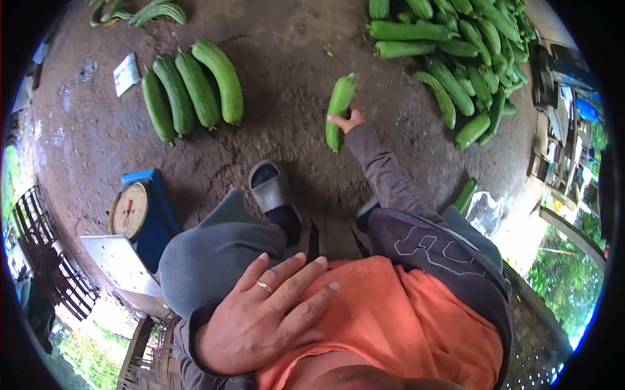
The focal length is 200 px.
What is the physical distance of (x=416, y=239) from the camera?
0.290 m

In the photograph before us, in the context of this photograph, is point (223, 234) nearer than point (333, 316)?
No

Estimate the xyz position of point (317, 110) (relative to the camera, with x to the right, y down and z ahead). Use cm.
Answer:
(2.0, -22.6, 49.4)

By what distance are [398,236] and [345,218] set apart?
1.151ft

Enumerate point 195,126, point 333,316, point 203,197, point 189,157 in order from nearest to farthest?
1. point 333,316
2. point 195,126
3. point 189,157
4. point 203,197

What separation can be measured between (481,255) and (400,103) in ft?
1.624

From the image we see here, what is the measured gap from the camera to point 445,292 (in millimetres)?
161

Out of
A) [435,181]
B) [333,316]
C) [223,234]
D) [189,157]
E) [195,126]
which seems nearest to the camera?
[333,316]

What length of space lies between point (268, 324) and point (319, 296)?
49mm

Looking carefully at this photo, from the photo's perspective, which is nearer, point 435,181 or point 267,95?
point 267,95

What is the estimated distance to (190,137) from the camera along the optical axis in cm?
46.1

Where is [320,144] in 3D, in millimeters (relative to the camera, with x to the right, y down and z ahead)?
(30, -144, 543)

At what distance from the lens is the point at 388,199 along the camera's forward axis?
373mm

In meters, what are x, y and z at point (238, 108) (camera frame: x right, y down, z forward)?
(-0.168, -0.206, 0.419)

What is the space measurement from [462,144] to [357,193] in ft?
1.474

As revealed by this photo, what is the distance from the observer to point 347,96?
401 millimetres

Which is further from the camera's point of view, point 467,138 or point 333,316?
point 467,138

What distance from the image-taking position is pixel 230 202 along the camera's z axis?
32.7 centimetres

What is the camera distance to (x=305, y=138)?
0.531 meters

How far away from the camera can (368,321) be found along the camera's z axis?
171 mm

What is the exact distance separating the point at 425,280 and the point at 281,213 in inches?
16.15

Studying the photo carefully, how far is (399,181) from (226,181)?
1.509ft

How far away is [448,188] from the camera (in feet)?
2.328
